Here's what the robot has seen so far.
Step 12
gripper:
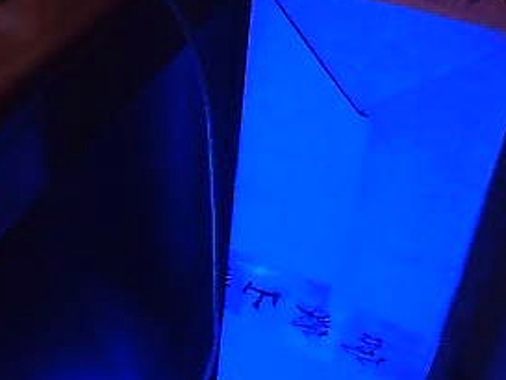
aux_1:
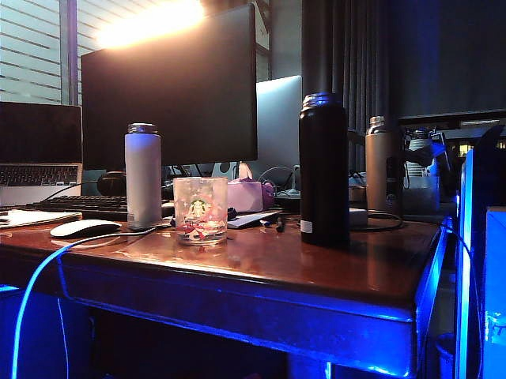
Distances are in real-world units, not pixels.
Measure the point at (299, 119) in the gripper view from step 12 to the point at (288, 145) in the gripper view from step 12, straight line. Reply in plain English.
About 0.016 m.
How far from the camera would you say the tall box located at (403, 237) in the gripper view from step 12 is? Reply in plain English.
0.393 m or so.
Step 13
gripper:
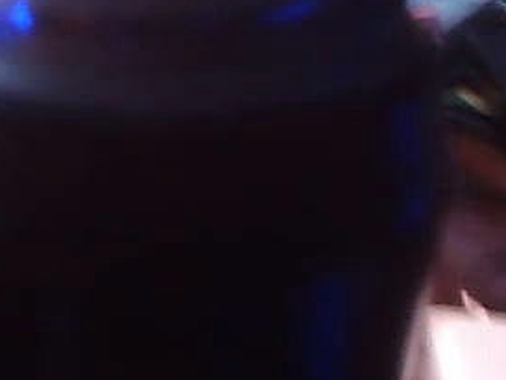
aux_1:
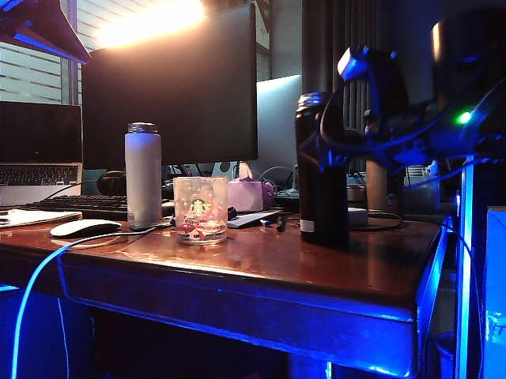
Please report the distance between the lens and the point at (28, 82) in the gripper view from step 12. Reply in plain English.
The camera is 0.339 m from the point at (28, 82) in the gripper view from step 12.
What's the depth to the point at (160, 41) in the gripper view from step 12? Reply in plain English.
Roughly 0.436 m.
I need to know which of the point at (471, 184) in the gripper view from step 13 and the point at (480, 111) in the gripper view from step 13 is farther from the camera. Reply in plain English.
My answer is the point at (480, 111) in the gripper view from step 13.
